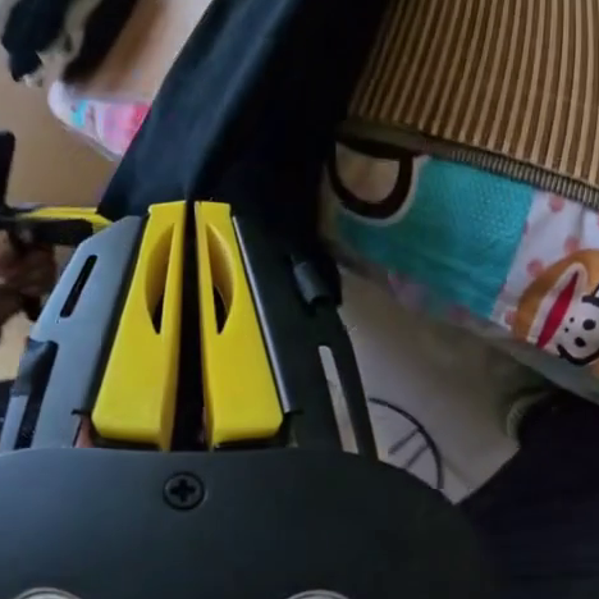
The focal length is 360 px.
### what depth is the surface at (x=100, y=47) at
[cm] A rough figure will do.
Roughly 50 centimeters.

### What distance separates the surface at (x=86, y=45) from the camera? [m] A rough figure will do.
Roughly 0.49 meters.

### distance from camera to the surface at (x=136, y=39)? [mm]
Roughly 431 millimeters.

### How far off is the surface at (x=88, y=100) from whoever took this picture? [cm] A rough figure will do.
Roughly 48 centimeters.

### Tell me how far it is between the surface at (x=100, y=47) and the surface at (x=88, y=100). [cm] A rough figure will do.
Roughly 14 centimeters.

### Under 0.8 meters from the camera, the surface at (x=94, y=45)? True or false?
True.

